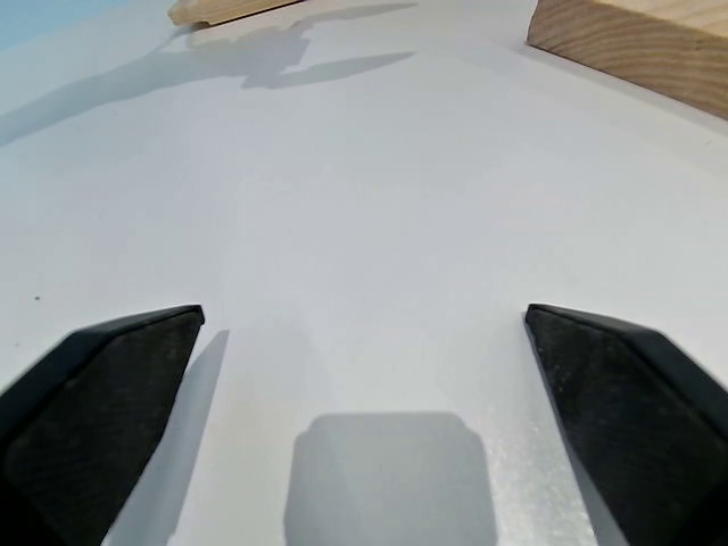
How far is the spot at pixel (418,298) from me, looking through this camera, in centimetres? 11.3 centimetres
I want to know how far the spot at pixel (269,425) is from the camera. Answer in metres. 0.096 metres
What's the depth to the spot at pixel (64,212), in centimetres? 17.2 centimetres
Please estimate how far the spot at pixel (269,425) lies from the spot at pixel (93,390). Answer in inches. 1.8 inches
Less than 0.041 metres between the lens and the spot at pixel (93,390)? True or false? False
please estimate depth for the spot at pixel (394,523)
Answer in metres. 0.079 metres
